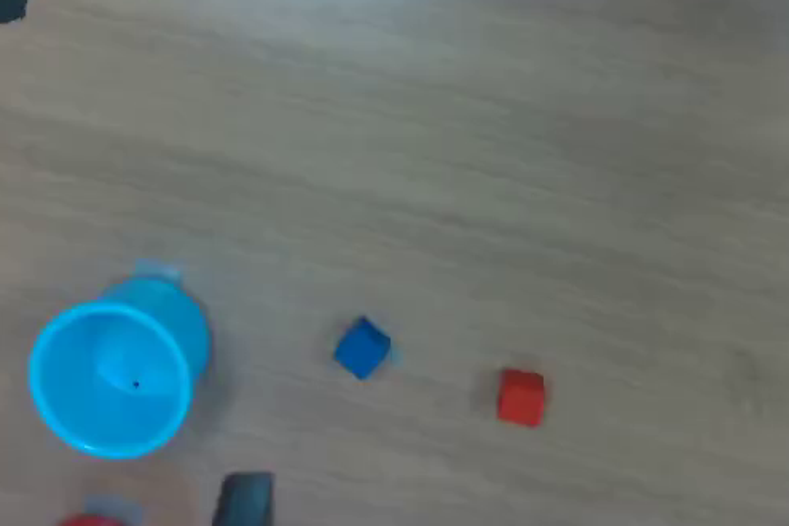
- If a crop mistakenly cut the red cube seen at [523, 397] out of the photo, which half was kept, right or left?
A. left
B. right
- A. left
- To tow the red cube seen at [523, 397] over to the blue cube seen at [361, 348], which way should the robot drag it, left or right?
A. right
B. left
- B. left
